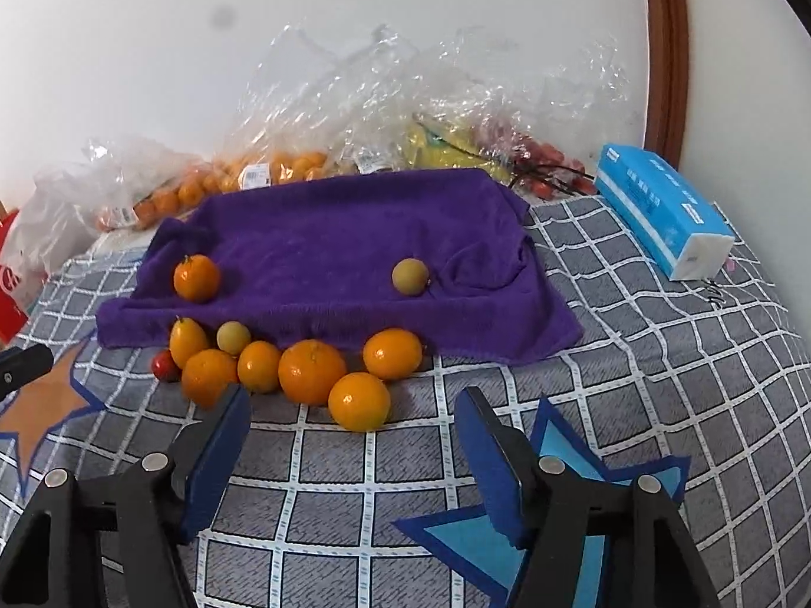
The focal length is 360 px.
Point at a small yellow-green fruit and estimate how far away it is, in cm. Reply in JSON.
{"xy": [410, 277], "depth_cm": 26.3}
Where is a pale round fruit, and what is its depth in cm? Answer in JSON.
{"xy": [233, 337], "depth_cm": 23.9}
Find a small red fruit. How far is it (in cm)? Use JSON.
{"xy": [164, 365], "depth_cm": 24.5}
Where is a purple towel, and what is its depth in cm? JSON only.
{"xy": [345, 250], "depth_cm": 33.4}
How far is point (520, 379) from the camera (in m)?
0.198
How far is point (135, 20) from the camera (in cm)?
37.4
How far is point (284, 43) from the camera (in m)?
0.356
